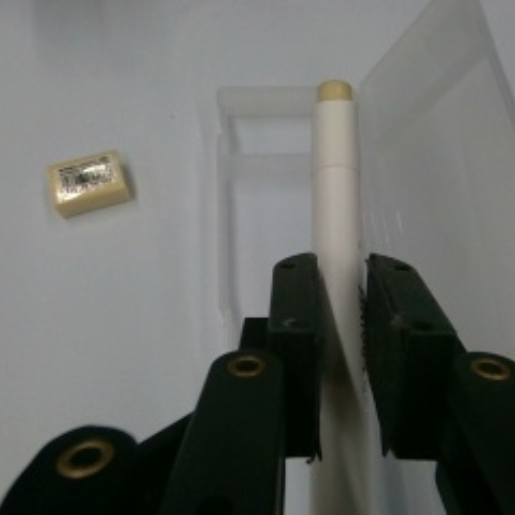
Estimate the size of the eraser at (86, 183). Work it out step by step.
Actual size ≈ 3.2 cm
Edges: (52, 192), (123, 174)
Apparent size = √((123 − 52)² + (192 − 174)²) = 73 px
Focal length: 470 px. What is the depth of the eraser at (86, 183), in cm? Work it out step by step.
Distance = focal length × actual size ÷ apparent size = 470 × 3.2 ÷ 73 = 20.6 cm
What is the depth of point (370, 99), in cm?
23.3
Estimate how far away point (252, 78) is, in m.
0.26
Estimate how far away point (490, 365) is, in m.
0.07
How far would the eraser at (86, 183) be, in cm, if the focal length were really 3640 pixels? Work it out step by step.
Distance = focal length × actual size ÷ apparent size = 3640 × 3.2 ÷ 73 = 159.6 cm
